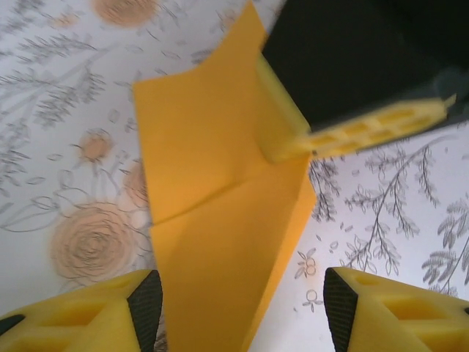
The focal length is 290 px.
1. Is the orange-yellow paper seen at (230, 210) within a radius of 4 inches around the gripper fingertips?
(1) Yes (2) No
1
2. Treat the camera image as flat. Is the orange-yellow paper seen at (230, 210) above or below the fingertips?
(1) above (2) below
1
